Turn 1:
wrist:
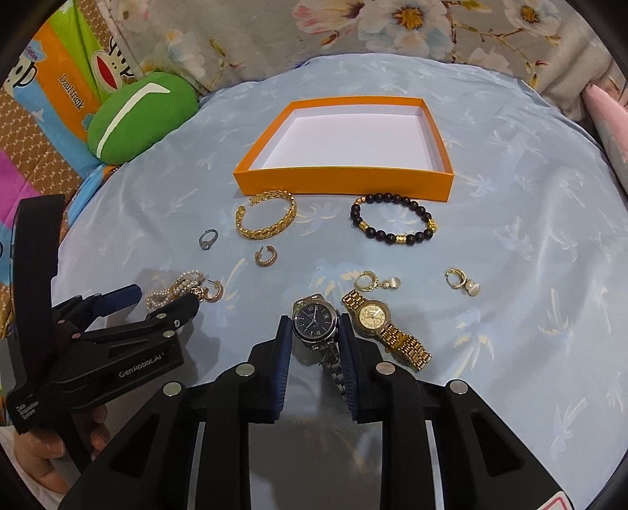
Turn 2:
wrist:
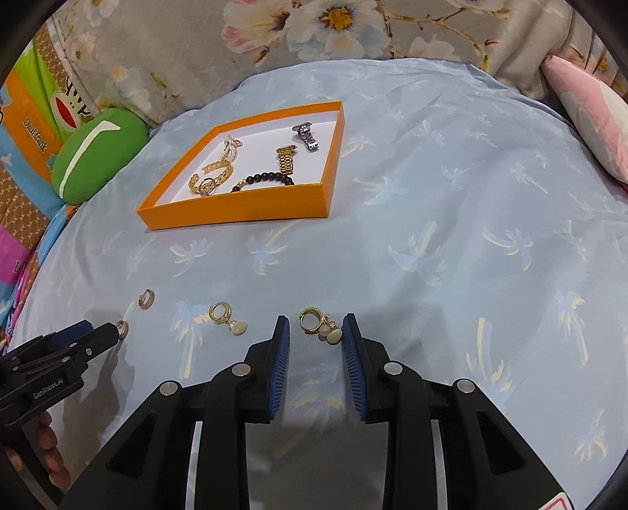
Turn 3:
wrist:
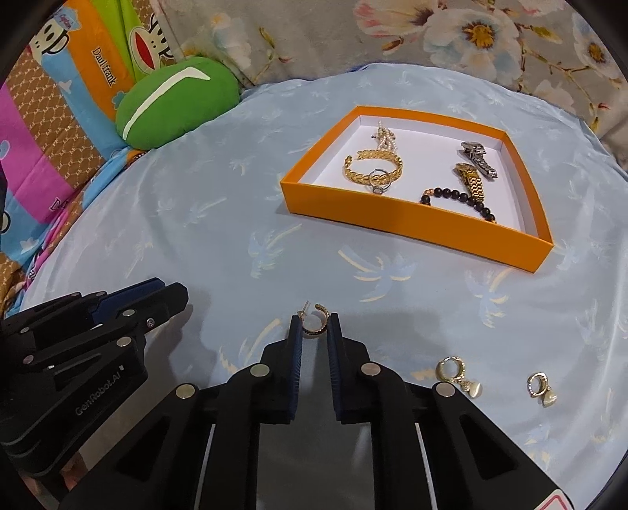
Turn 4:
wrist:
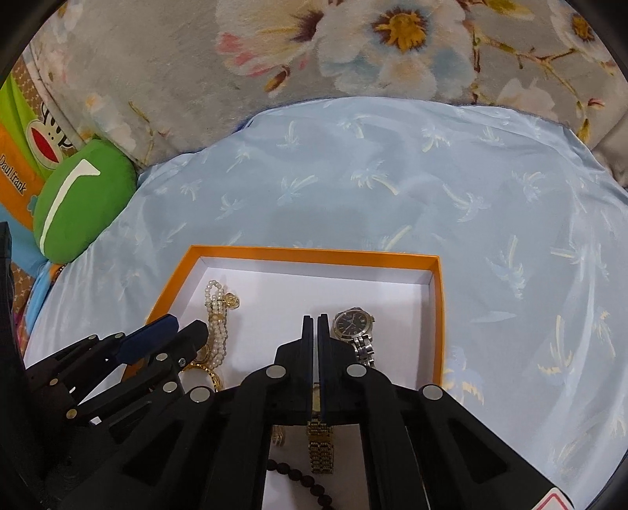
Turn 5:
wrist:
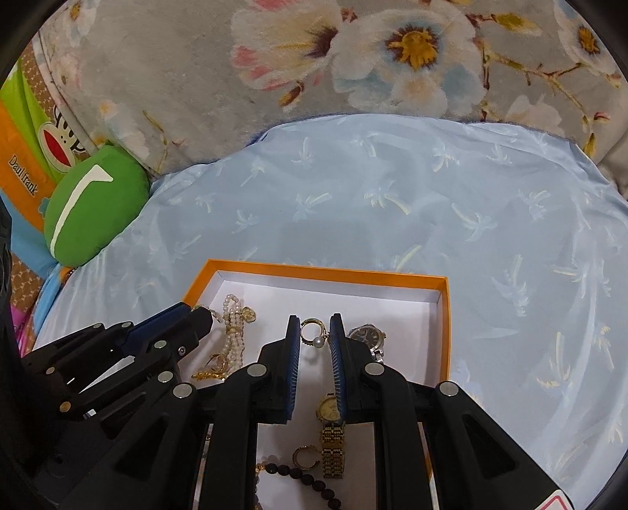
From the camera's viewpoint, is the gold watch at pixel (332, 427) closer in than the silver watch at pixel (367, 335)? yes
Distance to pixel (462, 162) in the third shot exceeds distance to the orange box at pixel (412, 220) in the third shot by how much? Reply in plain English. 0.066 metres behind.
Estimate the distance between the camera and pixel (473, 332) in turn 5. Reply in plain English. Somewhere near 0.144 metres.
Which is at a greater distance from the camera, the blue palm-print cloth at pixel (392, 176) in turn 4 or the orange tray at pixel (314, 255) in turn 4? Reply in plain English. The blue palm-print cloth is further.
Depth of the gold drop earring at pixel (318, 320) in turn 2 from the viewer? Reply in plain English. The depth is 0.134 metres.
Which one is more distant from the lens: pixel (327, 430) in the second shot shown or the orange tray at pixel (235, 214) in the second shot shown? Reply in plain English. The orange tray at pixel (235, 214) in the second shot shown is the more distant one.
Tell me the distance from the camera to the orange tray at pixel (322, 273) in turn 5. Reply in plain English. Maybe 0.182 metres.
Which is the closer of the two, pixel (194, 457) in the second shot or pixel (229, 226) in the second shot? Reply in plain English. Going with pixel (194, 457) in the second shot.
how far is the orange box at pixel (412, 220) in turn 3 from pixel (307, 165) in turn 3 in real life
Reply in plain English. About 0.109 metres.
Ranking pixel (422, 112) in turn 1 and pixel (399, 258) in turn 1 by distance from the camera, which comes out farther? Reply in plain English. My answer is pixel (422, 112) in turn 1.
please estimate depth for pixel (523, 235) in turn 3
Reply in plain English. It's 0.111 metres away.
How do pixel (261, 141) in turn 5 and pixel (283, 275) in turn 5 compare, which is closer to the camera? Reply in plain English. That would be pixel (283, 275) in turn 5.
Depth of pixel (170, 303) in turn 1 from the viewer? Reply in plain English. Depth: 0.150 metres.
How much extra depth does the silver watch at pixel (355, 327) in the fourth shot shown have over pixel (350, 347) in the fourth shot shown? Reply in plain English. It's 0.043 metres farther away.
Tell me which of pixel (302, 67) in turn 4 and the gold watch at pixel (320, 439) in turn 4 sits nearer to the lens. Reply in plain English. The gold watch at pixel (320, 439) in turn 4 is closer to the camera.
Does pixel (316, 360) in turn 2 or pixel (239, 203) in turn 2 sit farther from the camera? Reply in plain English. Pixel (239, 203) in turn 2 is further away.
